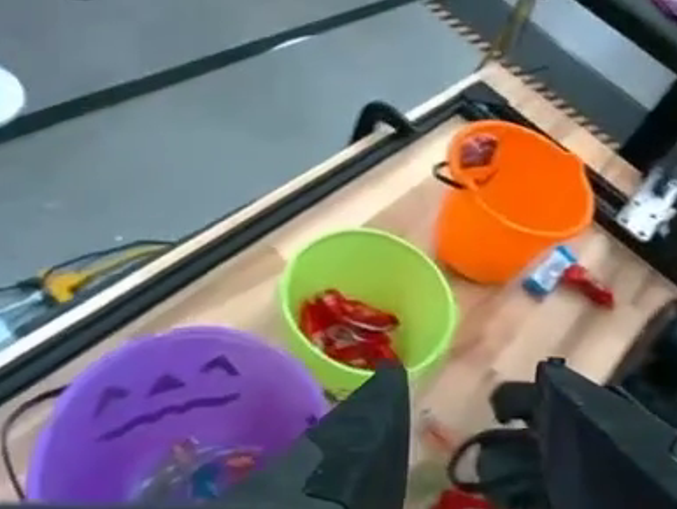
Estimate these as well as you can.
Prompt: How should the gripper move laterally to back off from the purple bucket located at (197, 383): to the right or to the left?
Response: right

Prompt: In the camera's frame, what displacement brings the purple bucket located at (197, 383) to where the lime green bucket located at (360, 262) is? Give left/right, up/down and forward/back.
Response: right by 11.2cm, up by 9.6cm, forward by 10.6cm

